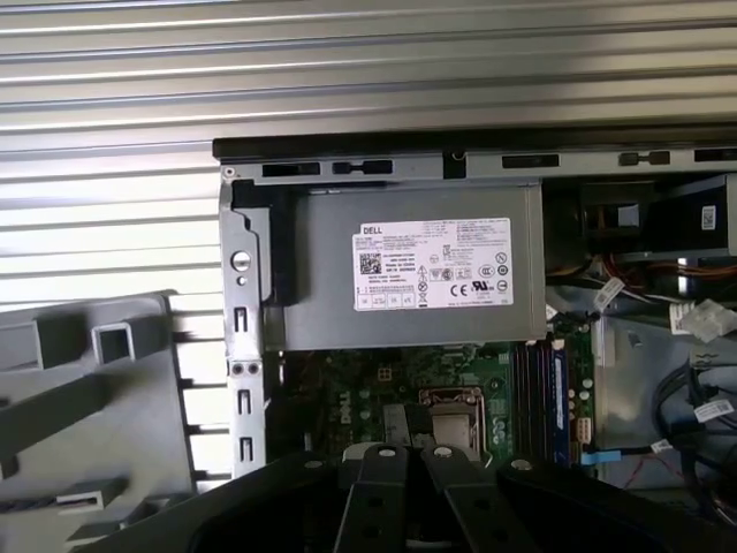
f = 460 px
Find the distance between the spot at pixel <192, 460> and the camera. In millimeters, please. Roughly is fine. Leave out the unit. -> 382
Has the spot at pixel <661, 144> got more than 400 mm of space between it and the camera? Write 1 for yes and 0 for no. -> 0
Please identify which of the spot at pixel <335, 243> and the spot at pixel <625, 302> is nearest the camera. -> spot at pixel <335, 243>
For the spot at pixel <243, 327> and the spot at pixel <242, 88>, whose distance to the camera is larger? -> spot at pixel <242, 88>
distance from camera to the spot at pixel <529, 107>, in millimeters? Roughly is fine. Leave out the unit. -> 371
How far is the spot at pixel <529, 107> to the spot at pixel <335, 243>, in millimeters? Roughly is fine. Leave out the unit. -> 243
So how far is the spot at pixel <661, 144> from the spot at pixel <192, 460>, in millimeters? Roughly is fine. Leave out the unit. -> 397
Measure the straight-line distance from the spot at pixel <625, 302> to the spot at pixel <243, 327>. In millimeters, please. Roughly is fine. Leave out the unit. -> 308
